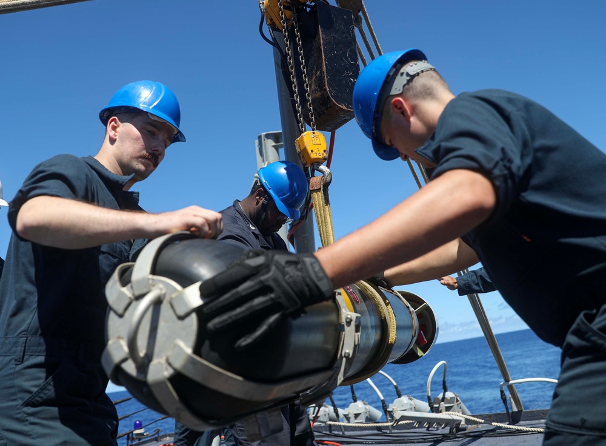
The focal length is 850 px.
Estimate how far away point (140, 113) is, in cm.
210.7
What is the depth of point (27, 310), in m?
1.753
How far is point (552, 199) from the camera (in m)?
1.431
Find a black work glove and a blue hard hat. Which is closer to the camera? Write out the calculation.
Black work glove: pixel (263, 293), depth ≈ 133.7 cm
Blue hard hat: pixel (376, 95), depth ≈ 173.8 cm
Comparison: 133.7 < 173.8
Closer: black work glove
